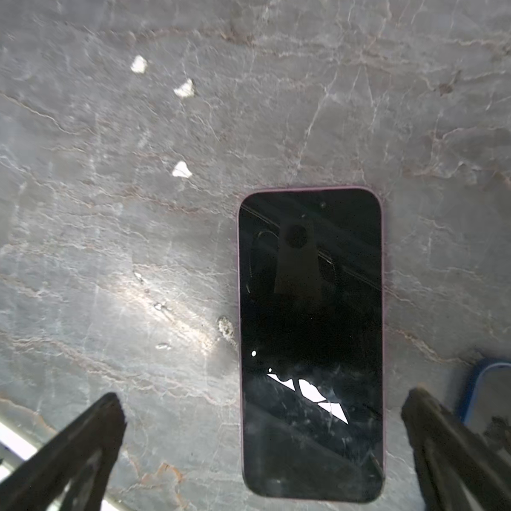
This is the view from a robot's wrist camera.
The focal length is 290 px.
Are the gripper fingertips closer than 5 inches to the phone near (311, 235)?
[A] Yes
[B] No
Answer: A
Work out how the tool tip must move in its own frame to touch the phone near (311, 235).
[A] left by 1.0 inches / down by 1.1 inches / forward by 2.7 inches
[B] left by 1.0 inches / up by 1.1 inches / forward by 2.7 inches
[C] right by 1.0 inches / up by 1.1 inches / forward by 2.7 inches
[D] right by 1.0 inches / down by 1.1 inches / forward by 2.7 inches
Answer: C
